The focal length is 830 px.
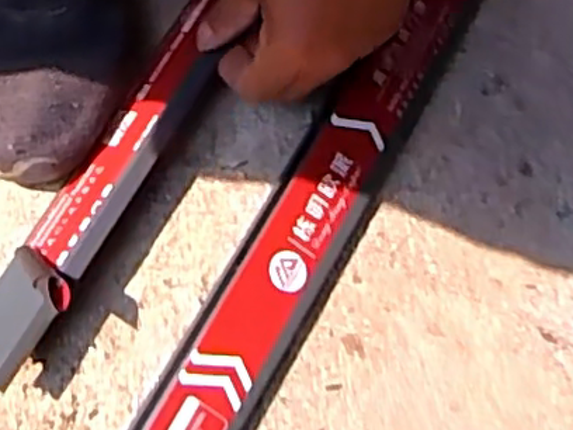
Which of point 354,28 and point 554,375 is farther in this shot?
point 554,375

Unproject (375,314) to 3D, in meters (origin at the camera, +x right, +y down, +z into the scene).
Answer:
(0.047, 0.056, 0.498)

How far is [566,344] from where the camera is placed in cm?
51.7

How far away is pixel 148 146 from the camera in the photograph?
46.0 cm

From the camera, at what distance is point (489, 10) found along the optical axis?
1.896ft

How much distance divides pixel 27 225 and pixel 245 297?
130mm

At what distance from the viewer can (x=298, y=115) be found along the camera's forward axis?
1.705ft

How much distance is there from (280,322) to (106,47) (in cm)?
18.4

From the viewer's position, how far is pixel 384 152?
1.701 ft

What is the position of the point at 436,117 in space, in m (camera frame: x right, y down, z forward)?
(0.088, -0.061, 0.547)

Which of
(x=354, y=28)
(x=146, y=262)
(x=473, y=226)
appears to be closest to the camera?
(x=354, y=28)

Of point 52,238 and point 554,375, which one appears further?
point 554,375

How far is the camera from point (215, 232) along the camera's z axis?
1.603 ft

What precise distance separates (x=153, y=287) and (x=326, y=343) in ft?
0.33

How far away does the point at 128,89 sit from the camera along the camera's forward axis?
1.587 feet

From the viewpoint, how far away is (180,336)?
0.46 meters

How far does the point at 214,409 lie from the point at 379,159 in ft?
0.59

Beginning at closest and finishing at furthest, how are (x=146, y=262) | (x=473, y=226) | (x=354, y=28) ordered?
(x=354, y=28) < (x=146, y=262) < (x=473, y=226)

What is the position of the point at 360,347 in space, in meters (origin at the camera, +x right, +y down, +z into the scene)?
(0.038, 0.074, 0.490)

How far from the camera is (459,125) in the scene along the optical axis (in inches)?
21.68

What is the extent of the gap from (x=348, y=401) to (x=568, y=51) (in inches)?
10.67

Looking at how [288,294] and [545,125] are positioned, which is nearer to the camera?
[288,294]

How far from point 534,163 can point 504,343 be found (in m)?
0.12
